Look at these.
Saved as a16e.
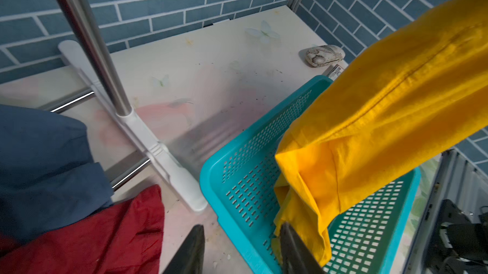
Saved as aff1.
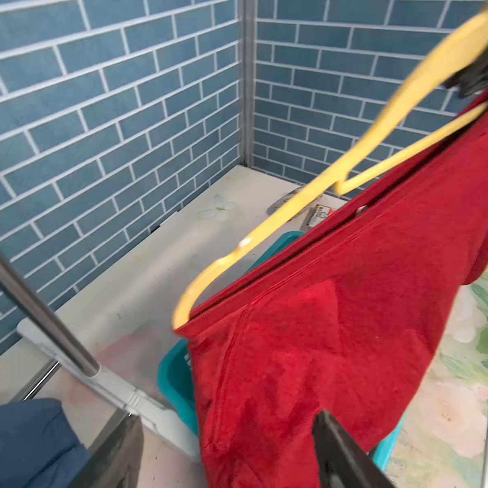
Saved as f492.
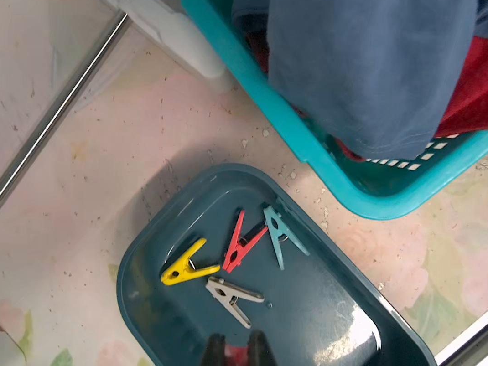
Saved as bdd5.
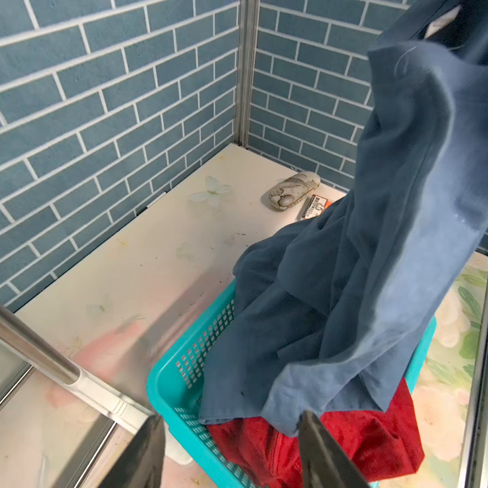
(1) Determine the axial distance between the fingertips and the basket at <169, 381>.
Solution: 0.188m
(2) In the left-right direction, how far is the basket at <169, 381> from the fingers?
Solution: 0.079m left
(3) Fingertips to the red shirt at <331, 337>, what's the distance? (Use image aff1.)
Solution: 0.226m
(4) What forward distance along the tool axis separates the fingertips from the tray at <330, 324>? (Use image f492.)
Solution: 0.126m
